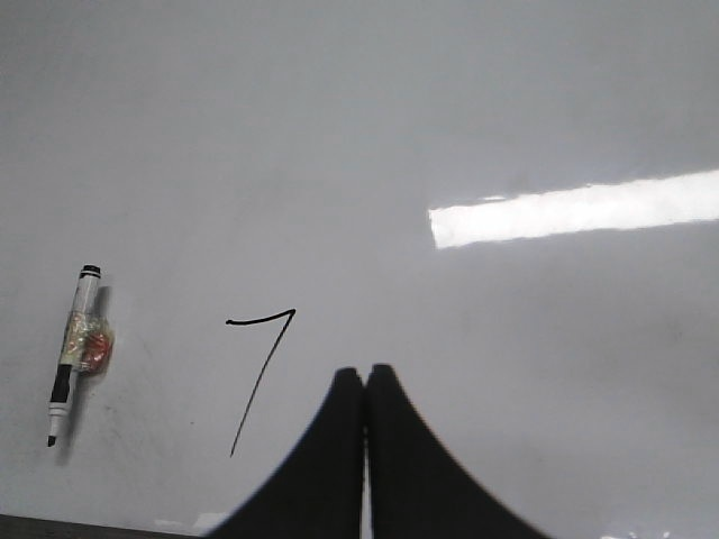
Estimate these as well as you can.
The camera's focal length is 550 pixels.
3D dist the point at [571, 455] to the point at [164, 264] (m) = 0.334
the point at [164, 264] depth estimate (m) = 0.457
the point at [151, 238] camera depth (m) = 0.473
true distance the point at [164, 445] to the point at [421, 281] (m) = 0.215
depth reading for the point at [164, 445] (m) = 0.392
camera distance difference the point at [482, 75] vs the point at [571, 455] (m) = 0.119
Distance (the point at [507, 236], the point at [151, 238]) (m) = 0.297
